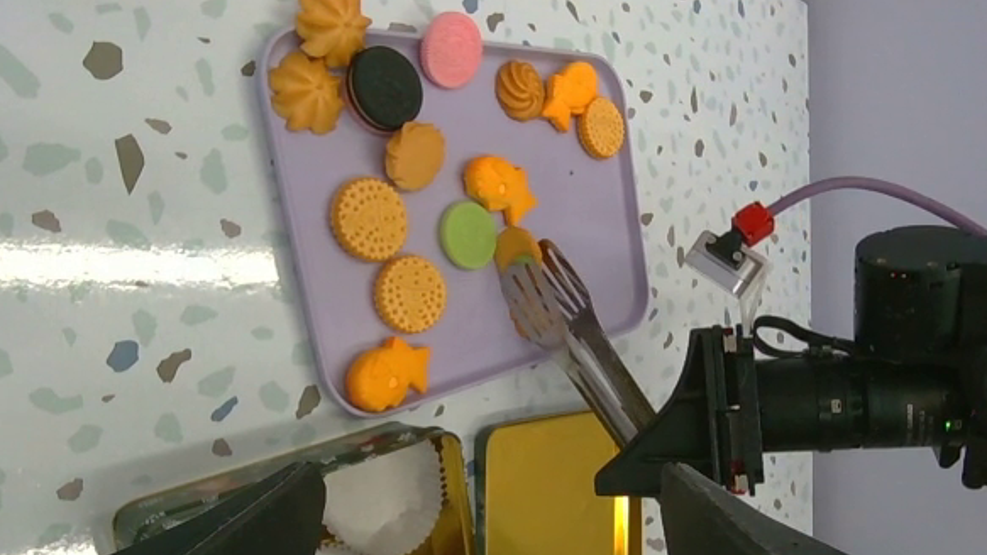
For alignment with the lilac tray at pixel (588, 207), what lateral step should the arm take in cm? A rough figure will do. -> The lateral offset of the lilac tray from the gripper fingertips is 6 centimetres right.
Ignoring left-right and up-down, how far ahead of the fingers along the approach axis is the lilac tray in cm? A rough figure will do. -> Along the gripper's pointing direction, the lilac tray lies ahead of the fingertips by 36 centimetres.
